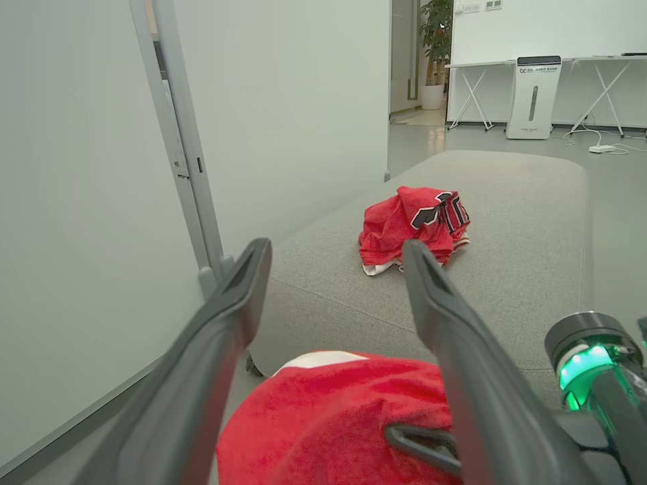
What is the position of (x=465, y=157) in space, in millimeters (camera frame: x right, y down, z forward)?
(488, -291, 1114)

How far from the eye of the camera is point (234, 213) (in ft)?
2.827

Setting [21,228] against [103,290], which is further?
[103,290]

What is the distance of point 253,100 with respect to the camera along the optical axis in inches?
32.56

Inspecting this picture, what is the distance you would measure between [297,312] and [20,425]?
0.543 metres

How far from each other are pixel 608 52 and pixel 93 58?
3.414 metres

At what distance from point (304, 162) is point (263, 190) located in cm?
19.0

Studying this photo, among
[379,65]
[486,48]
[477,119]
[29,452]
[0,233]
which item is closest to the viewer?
[0,233]

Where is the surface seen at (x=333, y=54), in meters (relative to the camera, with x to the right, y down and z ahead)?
(0.032, -0.603, 1.030)

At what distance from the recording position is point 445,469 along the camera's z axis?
0.120 meters

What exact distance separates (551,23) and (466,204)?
2.945 metres

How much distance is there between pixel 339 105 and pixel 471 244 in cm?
75.6

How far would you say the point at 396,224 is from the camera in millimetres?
491

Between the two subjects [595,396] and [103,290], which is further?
[103,290]

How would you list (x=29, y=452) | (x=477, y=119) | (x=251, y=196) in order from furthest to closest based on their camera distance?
(x=477, y=119) > (x=251, y=196) > (x=29, y=452)

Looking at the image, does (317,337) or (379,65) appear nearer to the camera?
(317,337)

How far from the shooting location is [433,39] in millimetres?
3992

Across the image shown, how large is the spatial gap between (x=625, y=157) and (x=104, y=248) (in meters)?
2.972

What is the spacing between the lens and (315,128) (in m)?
1.039

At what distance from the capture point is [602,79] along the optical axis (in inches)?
98.80

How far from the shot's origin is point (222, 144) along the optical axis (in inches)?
30.94

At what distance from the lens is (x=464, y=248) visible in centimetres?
55.5

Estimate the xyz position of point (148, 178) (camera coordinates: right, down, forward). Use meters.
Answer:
(-0.356, -0.130, 0.665)
